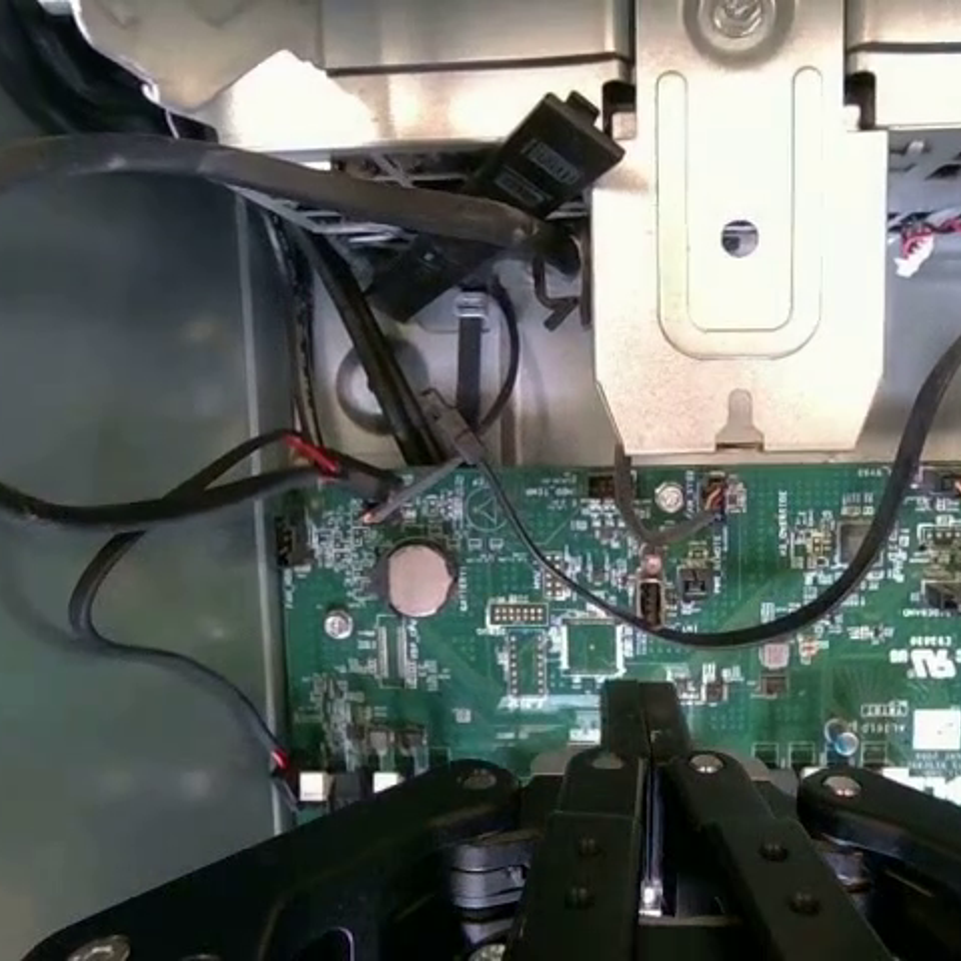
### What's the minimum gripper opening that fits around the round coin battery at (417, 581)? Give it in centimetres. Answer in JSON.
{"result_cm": 2.1}

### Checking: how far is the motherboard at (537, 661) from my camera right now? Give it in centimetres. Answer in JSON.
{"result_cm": 22.5}

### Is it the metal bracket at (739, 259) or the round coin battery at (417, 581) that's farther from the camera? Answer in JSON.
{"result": "round coin battery"}

